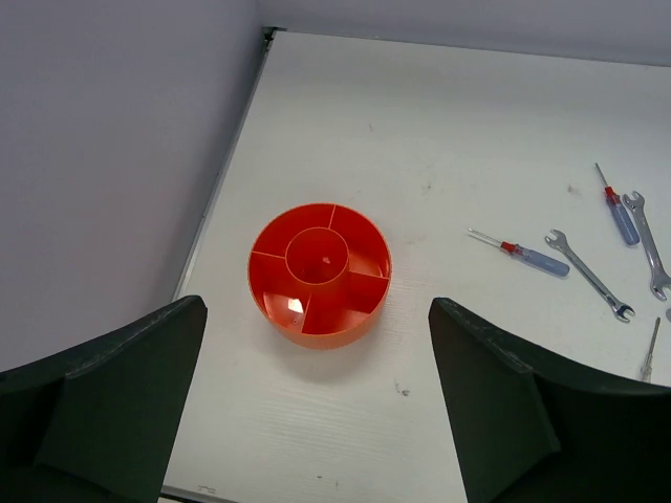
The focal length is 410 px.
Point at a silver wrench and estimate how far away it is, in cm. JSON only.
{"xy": [560, 243], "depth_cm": 51.3}
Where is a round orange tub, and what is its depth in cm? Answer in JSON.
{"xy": [320, 259], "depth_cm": 44.4}
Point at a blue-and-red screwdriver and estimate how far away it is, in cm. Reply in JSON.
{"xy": [621, 217], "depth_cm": 51.5}
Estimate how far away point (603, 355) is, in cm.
45.6
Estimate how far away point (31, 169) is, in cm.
32.6
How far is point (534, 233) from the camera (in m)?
0.52
